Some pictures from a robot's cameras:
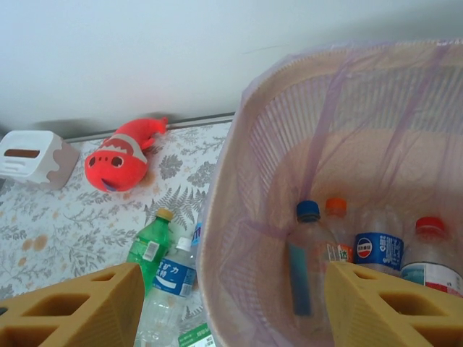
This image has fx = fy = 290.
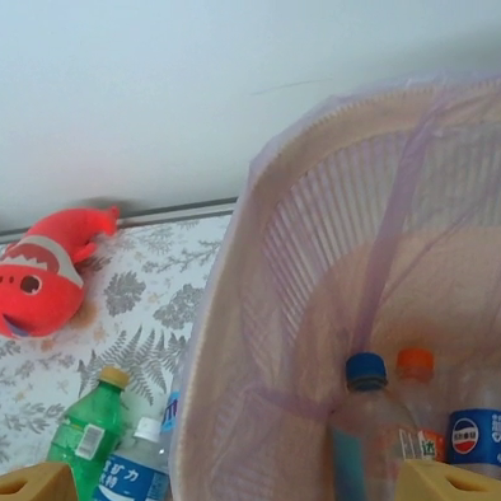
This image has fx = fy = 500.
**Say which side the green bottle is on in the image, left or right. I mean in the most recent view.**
Left

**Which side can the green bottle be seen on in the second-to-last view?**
Left

